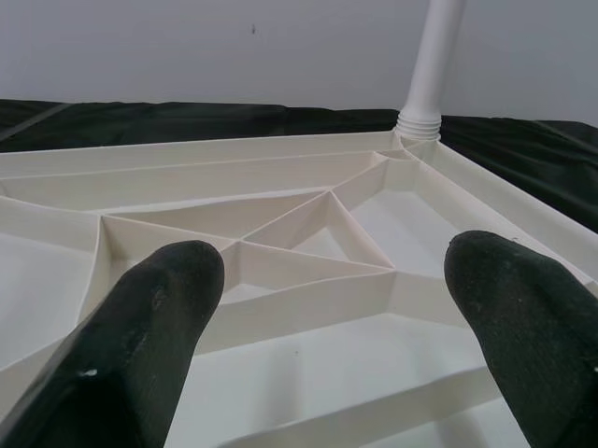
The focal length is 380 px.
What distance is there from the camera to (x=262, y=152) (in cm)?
35.2

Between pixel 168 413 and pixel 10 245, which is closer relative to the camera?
pixel 168 413

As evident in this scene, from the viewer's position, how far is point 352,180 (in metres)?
0.321

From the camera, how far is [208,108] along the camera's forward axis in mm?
528

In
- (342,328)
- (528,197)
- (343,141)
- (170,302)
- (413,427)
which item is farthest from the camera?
(343,141)

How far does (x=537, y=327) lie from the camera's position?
0.219 feet

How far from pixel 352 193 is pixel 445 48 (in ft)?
0.592

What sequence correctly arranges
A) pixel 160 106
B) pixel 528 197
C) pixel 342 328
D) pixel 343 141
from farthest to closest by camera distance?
pixel 160 106
pixel 343 141
pixel 528 197
pixel 342 328

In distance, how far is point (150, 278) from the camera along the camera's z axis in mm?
72

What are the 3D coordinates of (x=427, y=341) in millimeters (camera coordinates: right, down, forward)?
(70, 64, 212)

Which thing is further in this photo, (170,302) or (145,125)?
(145,125)

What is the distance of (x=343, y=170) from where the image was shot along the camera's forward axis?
354 millimetres

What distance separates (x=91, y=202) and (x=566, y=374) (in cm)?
30.7

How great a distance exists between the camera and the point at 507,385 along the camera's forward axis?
0.077 metres

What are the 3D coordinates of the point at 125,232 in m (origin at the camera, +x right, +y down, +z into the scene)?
(-0.116, 0.003, 0.241)

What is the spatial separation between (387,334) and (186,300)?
15.9 centimetres

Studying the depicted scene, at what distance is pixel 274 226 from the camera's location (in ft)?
0.835

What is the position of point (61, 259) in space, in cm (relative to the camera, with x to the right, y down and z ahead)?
(-15.7, 2.1, 23.9)

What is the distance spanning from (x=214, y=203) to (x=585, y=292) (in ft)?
0.763

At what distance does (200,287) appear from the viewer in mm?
89

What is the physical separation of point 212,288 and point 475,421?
136mm

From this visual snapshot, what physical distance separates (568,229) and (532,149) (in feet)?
0.892

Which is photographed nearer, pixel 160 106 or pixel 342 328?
pixel 342 328
